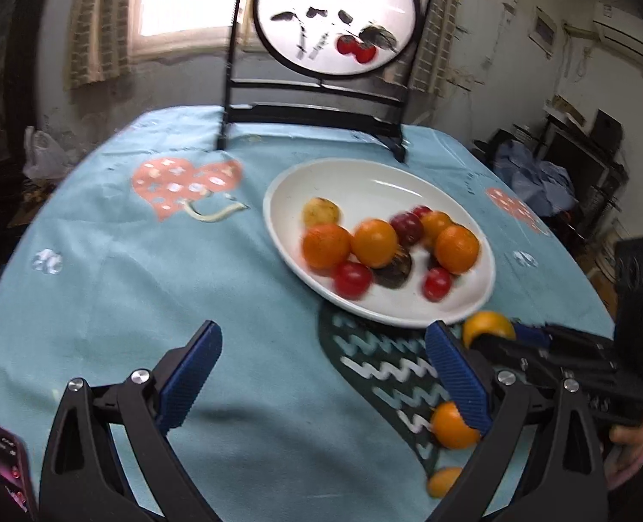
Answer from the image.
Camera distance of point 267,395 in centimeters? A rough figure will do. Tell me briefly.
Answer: Approximately 16 centimetres.
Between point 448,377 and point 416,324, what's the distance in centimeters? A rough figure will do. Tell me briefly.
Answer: Best guess: 9 centimetres.
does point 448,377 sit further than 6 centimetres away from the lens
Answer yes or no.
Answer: yes
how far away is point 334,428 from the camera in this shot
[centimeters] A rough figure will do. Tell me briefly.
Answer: 15 centimetres or so.
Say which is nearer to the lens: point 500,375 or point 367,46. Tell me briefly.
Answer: Point 500,375 is closer to the camera.
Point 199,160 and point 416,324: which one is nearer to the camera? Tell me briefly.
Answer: Point 416,324, it seems.
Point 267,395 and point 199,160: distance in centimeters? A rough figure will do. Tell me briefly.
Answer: I get 33 centimetres.
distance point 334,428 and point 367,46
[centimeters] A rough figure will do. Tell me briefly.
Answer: About 54 centimetres apart.
